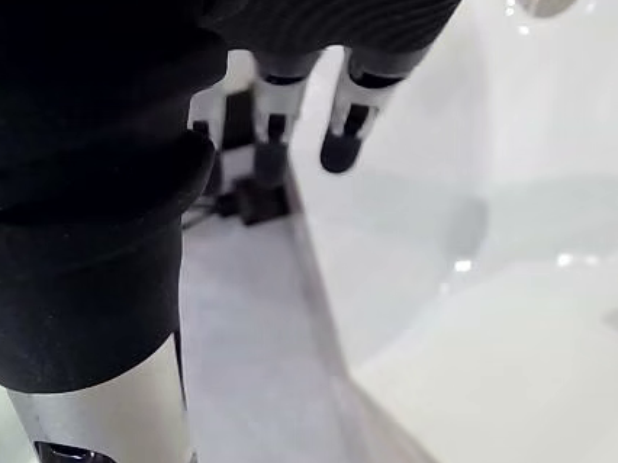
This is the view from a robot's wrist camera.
Question: Not the pixel distance, the real one: how far is the surface at [171, 336] from the surface at [22, 328]?
Answer: ~2.4 centimeters

Question: How far back from the lens is the surface at [363, 68]?
Answer: ~14.2 centimeters

Question: Could you estimate how far the surface at [171, 336] is from the camera?
Answer: ~7.3 centimeters

Question: Quick one: the surface at [401, 31] nearer the lens than the surface at [86, 318]? Yes or no?
Answer: no

